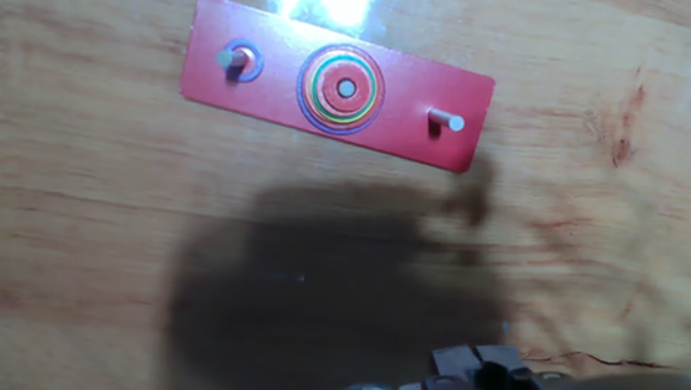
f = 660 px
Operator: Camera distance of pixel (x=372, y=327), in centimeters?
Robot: 43.1 centimeters
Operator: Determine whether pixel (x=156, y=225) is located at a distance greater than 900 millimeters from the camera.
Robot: no
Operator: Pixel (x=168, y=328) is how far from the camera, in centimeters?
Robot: 42.5 centimeters
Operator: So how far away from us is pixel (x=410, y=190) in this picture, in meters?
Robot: 0.417 meters
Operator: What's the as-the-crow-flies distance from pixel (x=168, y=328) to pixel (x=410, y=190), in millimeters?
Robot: 177 millimeters
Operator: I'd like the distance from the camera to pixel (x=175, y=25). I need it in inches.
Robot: 15.5 inches
